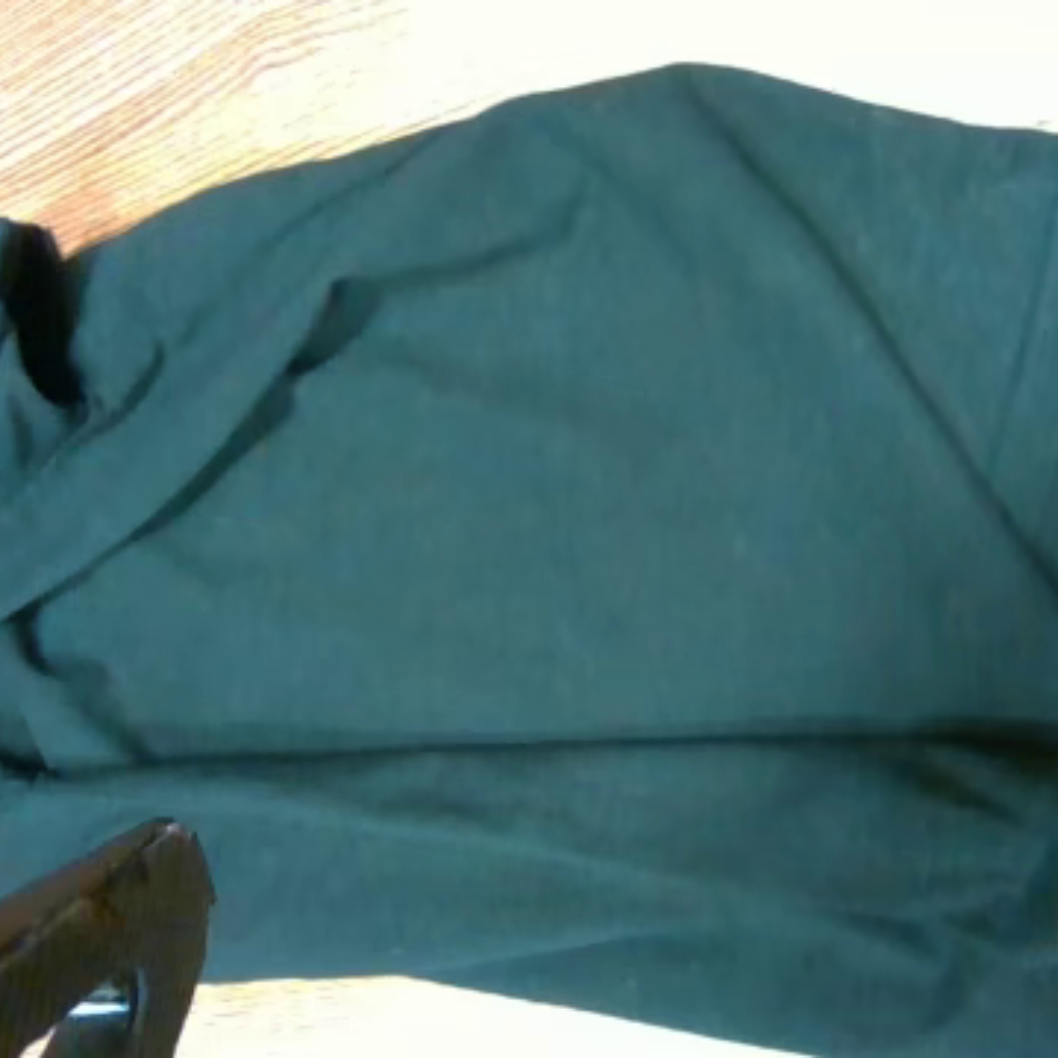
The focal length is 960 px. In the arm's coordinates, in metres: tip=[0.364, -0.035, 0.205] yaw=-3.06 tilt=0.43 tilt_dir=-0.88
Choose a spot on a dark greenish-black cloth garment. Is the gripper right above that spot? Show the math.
Dark greenish-black cloth garment: at (483, 527)
Spot straight below the gripper: (810, 588)
Offset right in the picture ≈ -0.113 m
Offset up in the picture ≈ 0.015 m
Picture right, in the arm's axes = (cos(yaw), sin(yaw)) = (cos(-3.06), sin(-3.06)) = (-0.997, -0.082)
Picture up, in the arm's axes = (-sin(yaw), cos(yaw)) = (0.082, -0.997)
Move = offset right × picture right + offset up × picture up = -0.113 × (-0.997, -0.082) + 0.015 × (0.082, -0.997) = (0.114, -0.006) m
New position = tip + move = (0.364, -0.035) + (0.114, -0.006) = (0.478, -0.041) m
Distance to move = √(0.114² + (-0.006)²) = 0.114 m
Lined up (within 0.02 m)? 0.114 ≥ 0.02, so no
